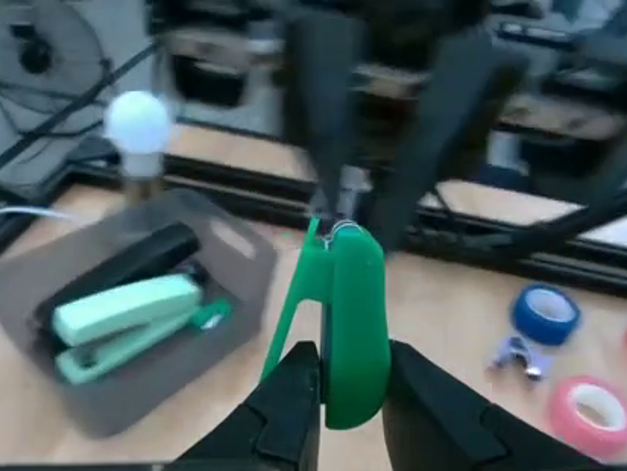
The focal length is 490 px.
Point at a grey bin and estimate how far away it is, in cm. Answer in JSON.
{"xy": [107, 403], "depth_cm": 33.1}
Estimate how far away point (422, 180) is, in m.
0.148
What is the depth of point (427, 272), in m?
0.526
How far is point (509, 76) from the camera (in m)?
0.159
